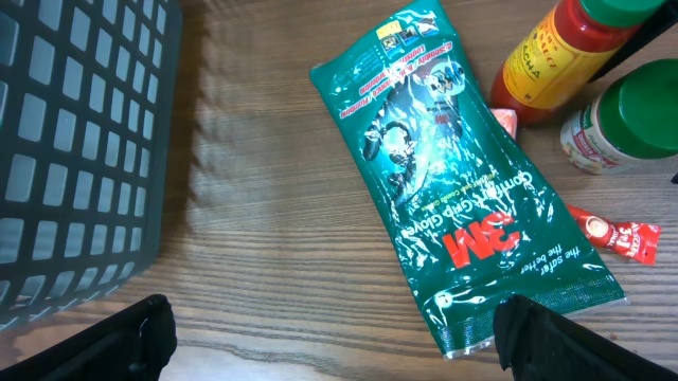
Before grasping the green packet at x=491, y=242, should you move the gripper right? Yes.
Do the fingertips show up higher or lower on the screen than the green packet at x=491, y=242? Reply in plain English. The fingertips are lower in the picture.
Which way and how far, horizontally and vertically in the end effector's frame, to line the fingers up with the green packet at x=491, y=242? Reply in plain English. You'd move 0.120 m right and 0.084 m down.
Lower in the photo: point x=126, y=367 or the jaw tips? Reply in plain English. Point x=126, y=367 is lower in the photo.
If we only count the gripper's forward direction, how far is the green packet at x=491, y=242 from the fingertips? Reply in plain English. About 0.156 m, forward only.
